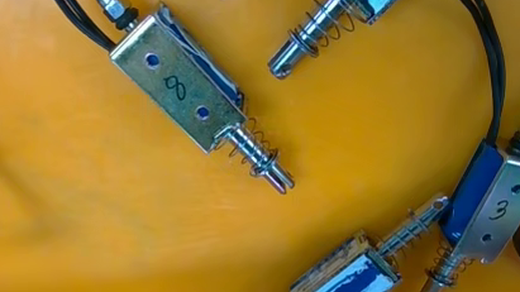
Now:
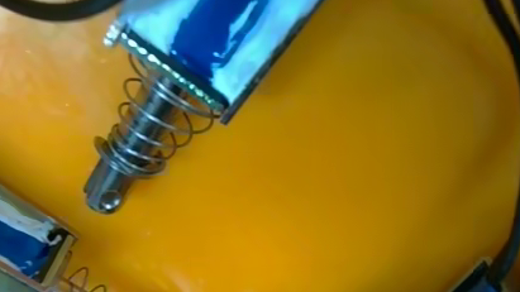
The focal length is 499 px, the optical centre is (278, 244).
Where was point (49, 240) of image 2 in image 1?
[237, 95]
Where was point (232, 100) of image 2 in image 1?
[376, 11]
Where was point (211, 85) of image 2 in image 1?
[367, 1]
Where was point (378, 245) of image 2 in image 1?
[429, 123]
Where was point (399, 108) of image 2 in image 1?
[454, 34]
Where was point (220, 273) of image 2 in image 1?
[329, 133]
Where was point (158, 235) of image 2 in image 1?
[297, 103]
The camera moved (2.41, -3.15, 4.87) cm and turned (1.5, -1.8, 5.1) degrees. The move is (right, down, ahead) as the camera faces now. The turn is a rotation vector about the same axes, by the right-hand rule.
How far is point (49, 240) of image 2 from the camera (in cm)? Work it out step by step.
Same point in image 1: (237, 95)
Lens distortion: small
With the camera's turn undone = (237, 95) rotated by (-1.5, 1.8, -5.1) degrees = (241, 113)
Shift in x = 241 − 49 = 192 px
Pixels from centre = 241 − 278 = -37 px
Depth = (focal length × move right − pixels from centre × move ahead) / shift = (499 × 2.41 − (-37) × 4.87) / 192 = (1202.59 − (-180.19)) / 192 = 1382.78 / 192 = 7.2 cm
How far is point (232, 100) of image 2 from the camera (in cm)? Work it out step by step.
Same point in image 1: (376, 11)
Lens distortion: small
With the camera's turn undone = (376, 11) rotated by (-1.5, 1.8, -5.1) degrees = (371, 17)
Shift in x = 371 − 232 = 139 px
Pixels from centre = 371 − 278 = 93 px
Depth = (focal length × move right − pixels from centre × move ahead) / shift = (499 × 2.41 − 93 × 4.87) / 139 = (1202.59 − 452.91) / 139 = 749.68 / 139 = 5.4 cm
